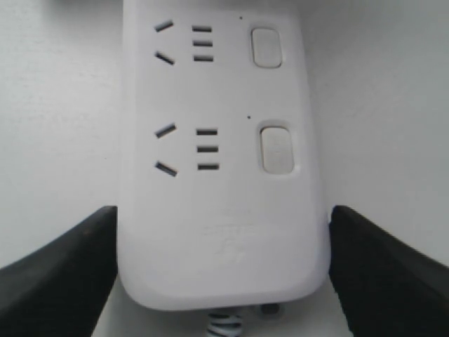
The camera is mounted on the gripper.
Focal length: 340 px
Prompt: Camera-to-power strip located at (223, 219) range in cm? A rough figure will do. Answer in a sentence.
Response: In camera coordinates, the power strip located at (223, 219) has a depth of 11 cm.

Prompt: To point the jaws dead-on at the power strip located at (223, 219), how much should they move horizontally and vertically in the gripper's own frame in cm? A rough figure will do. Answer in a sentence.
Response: Relative to where the gripper currently aims, the power strip located at (223, 219) lies 0 cm to the left and 1 cm up.

